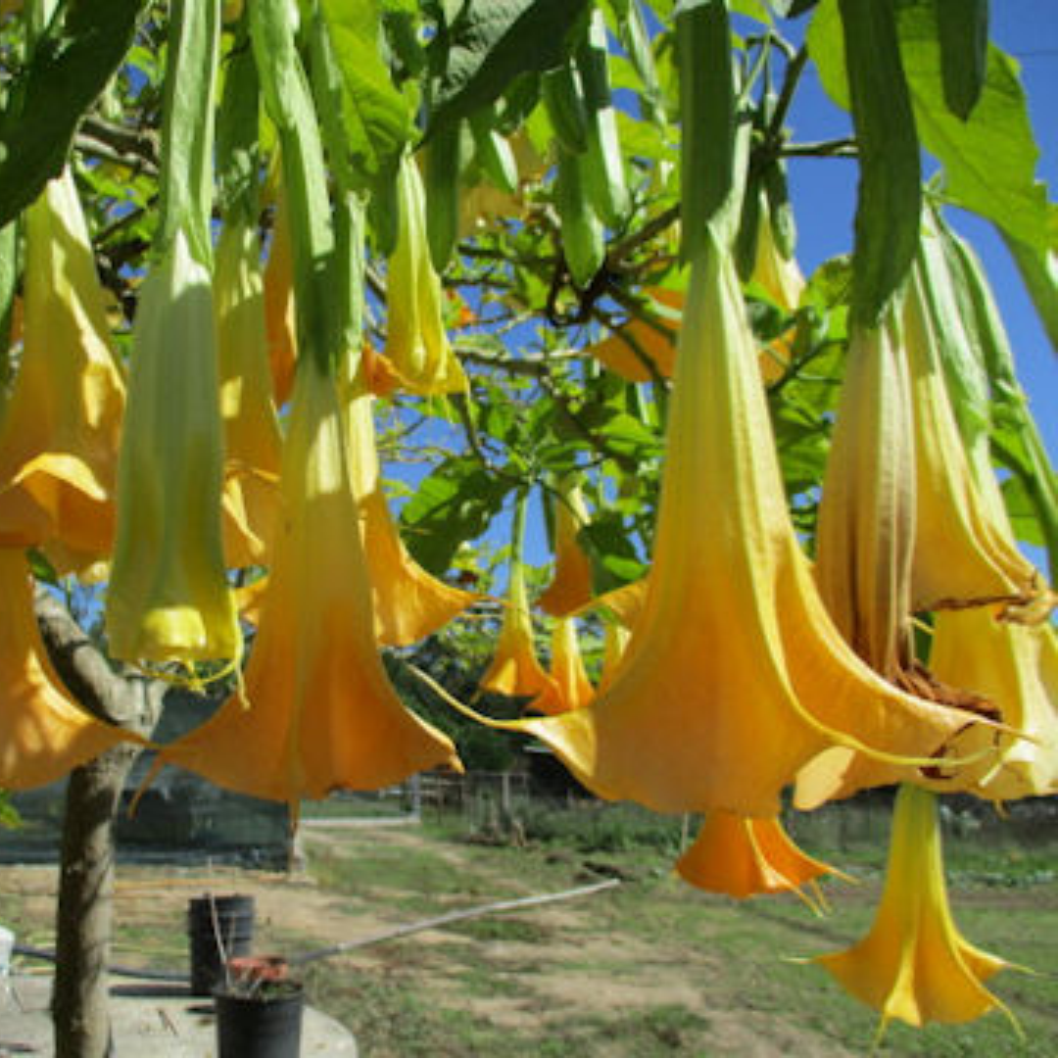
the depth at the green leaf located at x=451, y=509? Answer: 1146 millimeters
